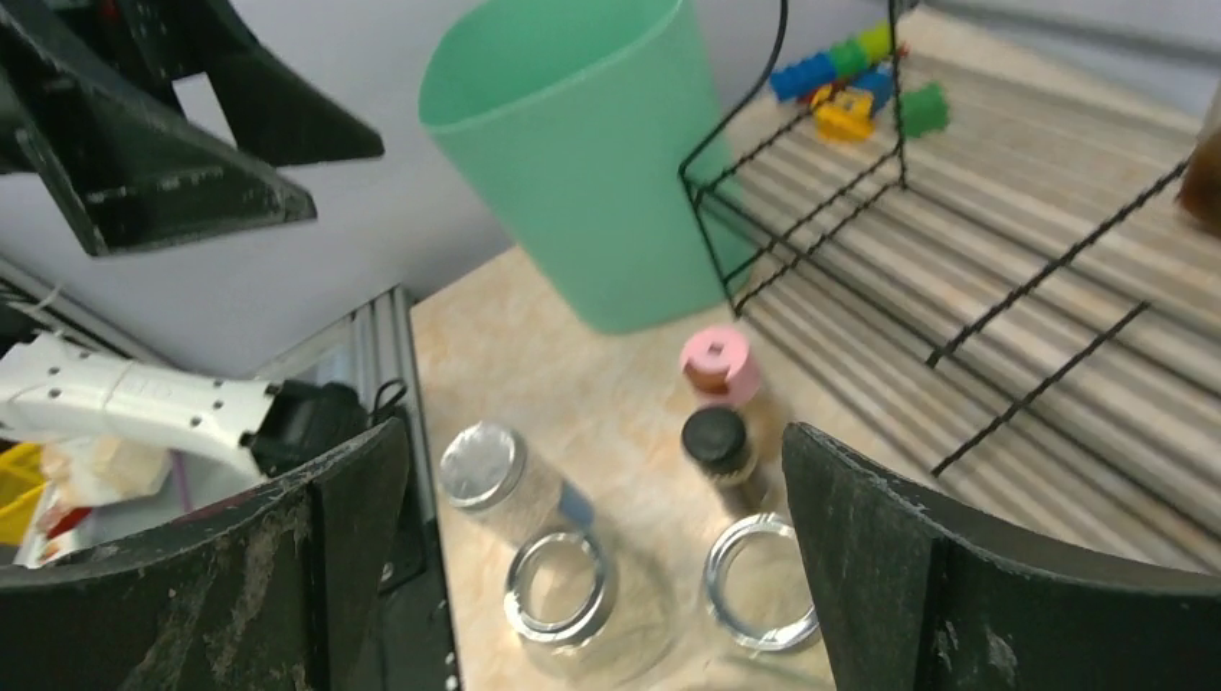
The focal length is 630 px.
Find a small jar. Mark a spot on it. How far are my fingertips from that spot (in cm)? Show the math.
Where the fingertips would meet: pixel (594, 435), depth ≈ 14.9 cm
Small jar: pixel (501, 485), depth ≈ 36.4 cm
Ahead = object depth − fingertip depth = 36.4 − 14.9 = 21.5 cm
Right of the fingertips ≈ -6.0 cm
Down from the fingertips ≈ 5.9 cm
Distance = √(ahead² + right² + down²) = √(21.5² + (-6.0)² + 5.9²) = 23.1 cm
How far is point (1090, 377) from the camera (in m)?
0.407
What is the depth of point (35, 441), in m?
0.497
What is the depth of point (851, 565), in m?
0.108
